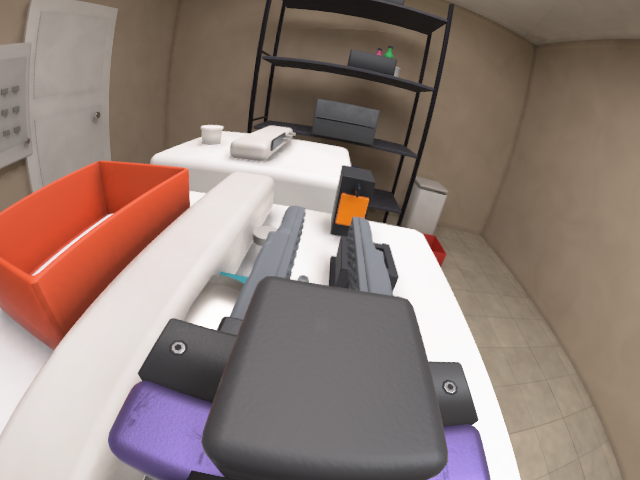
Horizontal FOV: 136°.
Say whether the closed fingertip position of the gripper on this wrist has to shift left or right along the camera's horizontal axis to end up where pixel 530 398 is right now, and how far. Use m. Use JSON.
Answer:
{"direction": "right", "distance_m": 1.294}

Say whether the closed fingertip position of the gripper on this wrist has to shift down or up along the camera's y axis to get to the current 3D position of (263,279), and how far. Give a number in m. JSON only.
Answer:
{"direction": "down", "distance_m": 0.018}

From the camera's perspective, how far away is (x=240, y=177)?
48.7 cm

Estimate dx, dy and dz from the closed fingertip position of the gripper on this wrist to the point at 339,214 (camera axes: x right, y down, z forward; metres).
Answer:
(0.031, -0.036, 0.318)

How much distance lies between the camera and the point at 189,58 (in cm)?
231.4

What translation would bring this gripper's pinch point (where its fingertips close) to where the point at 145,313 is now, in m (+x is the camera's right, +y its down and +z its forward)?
(-0.146, 0.070, 0.014)

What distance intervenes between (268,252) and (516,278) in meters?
3.07

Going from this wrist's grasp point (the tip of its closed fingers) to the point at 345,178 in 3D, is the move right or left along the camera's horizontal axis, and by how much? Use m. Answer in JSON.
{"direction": "right", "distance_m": 0.040}

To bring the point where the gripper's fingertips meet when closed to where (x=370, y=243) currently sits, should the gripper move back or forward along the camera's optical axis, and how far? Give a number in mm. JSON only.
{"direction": "back", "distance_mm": 32}

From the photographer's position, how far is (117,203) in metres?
0.41

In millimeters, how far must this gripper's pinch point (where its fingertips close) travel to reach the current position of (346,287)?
208

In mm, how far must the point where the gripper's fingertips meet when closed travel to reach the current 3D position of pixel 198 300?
143

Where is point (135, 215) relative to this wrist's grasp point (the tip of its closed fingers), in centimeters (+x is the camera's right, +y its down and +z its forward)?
(-21.9, -1.8, 9.4)

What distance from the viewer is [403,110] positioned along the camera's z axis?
252.6 centimetres

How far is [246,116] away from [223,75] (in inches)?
21.98

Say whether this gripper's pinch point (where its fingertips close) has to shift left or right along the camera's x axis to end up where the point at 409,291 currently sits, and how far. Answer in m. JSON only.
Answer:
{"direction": "right", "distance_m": 0.136}

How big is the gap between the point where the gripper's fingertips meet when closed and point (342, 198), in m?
0.31

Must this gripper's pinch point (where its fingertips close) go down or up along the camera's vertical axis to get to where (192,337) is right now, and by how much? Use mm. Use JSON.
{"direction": "down", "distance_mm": 34}

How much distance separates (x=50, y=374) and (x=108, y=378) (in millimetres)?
53

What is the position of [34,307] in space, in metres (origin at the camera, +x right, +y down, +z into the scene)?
(-0.255, 0.060, 0.137)
